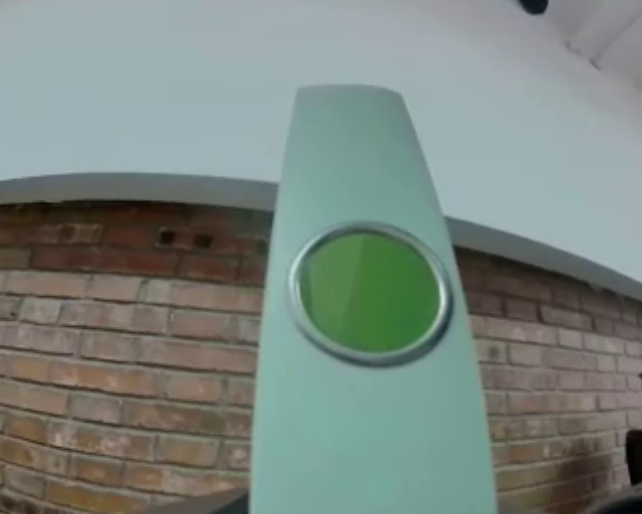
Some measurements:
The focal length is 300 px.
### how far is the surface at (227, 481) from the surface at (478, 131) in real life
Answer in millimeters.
approximately 913 mm

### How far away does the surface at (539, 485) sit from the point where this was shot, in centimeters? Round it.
approximately 47 cm

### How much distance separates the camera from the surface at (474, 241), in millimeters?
approximately 605 mm

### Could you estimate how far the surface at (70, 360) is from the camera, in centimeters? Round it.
approximately 47 cm

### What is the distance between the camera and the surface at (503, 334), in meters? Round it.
approximately 0.61 m

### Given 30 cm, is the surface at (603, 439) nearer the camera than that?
no

